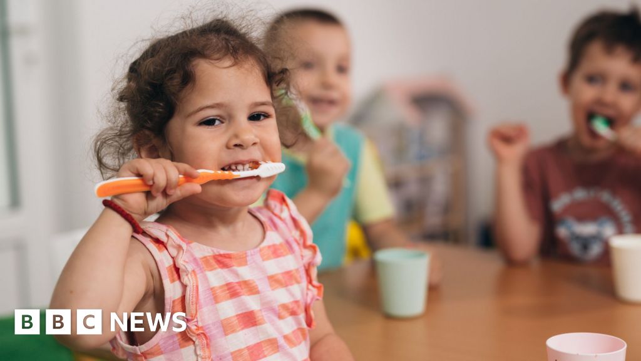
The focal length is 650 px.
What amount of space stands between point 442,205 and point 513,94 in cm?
76

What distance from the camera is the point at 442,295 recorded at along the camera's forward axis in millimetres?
1052

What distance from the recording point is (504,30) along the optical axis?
3.42 metres

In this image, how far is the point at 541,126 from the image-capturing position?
10.7ft

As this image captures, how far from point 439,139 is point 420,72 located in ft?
1.13

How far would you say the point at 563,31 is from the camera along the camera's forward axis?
3.23 m

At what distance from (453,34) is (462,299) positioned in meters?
2.53

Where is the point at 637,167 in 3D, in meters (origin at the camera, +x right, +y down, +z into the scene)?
(0.69, -0.03, 1.41)

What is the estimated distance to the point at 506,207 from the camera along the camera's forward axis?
139cm

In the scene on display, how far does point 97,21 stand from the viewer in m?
1.95

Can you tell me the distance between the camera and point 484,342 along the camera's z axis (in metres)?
0.83

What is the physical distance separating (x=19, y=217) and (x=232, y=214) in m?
1.59

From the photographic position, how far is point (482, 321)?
2.98 ft

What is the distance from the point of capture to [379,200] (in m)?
1.46

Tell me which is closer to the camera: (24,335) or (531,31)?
(24,335)

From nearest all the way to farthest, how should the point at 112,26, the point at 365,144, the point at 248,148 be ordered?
1. the point at 248,148
2. the point at 365,144
3. the point at 112,26

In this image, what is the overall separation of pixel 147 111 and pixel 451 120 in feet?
8.58

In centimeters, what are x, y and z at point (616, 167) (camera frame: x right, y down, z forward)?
(65, -3, 142)

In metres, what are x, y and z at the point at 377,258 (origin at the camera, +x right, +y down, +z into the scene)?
(0.09, 0.12, 0.99)

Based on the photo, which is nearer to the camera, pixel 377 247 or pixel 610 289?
pixel 610 289

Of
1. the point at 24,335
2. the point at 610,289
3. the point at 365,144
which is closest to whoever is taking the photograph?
the point at 610,289

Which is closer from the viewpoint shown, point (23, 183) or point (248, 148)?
point (248, 148)

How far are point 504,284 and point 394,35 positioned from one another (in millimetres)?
2040
